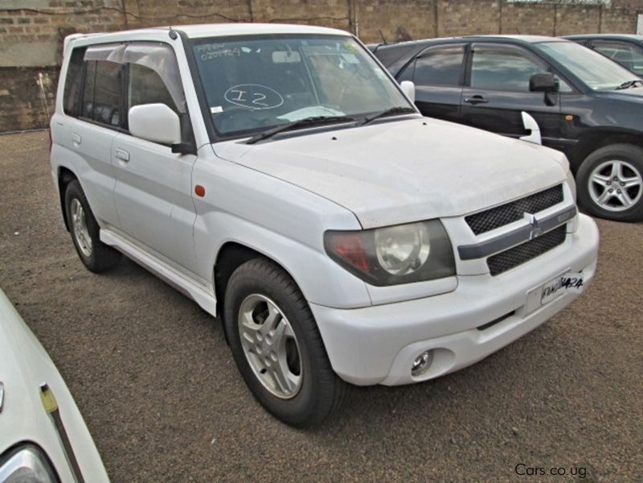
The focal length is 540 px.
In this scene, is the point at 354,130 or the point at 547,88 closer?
the point at 354,130

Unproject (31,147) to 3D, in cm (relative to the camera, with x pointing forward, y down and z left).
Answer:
(1095, -189, 584)

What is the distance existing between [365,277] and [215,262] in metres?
1.00

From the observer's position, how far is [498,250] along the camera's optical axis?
2340 millimetres

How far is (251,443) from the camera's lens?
2.59 meters

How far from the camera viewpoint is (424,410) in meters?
2.76

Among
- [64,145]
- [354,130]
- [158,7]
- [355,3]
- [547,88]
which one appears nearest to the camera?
[354,130]

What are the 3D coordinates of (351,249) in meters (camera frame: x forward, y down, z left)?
(2.17, 0.03, -0.12)

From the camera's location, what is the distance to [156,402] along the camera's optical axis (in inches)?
116

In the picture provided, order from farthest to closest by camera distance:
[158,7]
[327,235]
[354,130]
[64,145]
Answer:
1. [158,7]
2. [64,145]
3. [354,130]
4. [327,235]

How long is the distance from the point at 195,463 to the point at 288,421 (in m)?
0.46

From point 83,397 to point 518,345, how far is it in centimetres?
252

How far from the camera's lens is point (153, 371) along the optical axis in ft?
10.6

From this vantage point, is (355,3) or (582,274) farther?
(355,3)

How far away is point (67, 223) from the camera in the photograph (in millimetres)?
4941

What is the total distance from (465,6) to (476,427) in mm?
21369

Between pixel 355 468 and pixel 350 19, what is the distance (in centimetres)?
1750

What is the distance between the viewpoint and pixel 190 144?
297 cm

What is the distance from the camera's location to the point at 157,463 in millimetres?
2506

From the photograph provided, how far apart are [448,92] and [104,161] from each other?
417 centimetres

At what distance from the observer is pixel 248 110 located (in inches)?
122

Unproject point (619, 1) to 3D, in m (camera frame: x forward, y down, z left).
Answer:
(30.20, -13.34, -16.56)

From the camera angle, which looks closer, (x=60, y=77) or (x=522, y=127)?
(x=60, y=77)
